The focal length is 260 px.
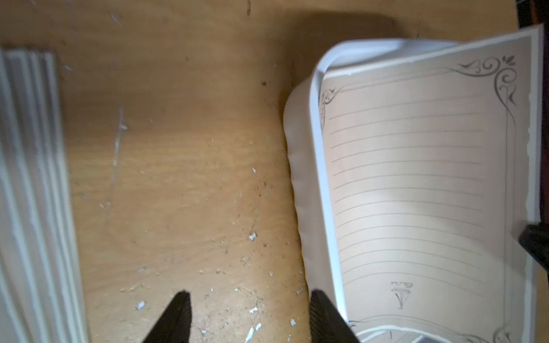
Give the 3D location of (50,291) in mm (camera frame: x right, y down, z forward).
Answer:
(-150, 75, 163)

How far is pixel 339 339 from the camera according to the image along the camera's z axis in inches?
3.09

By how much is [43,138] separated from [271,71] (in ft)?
0.623

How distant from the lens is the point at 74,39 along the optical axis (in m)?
0.167

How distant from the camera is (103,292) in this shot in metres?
0.181

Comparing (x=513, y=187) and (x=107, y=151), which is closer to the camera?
(x=107, y=151)

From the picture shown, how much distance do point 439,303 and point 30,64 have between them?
37.5cm

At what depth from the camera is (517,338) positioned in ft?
0.753

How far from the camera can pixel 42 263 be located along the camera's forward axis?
6.31 inches

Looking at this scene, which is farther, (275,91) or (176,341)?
(275,91)

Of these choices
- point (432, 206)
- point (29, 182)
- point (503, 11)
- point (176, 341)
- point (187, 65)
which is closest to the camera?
point (176, 341)

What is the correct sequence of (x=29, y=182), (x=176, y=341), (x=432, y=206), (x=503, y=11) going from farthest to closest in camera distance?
(x=503, y=11) > (x=432, y=206) > (x=29, y=182) > (x=176, y=341)

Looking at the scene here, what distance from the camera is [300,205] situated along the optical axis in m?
0.239

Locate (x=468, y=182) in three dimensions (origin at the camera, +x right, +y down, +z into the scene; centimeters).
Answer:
(15.4, 0.7, 23.0)

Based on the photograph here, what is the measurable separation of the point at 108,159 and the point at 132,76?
6.2cm

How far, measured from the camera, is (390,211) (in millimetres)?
268

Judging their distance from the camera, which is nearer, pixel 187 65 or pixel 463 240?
pixel 187 65

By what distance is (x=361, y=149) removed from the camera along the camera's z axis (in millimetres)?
262

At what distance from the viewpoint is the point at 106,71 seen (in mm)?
178

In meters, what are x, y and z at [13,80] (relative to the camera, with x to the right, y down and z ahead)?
(-0.172, -0.056, 0.150)

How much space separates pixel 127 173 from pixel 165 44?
0.334 ft

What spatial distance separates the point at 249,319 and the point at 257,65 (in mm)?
216

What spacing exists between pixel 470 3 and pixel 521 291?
1.297ft
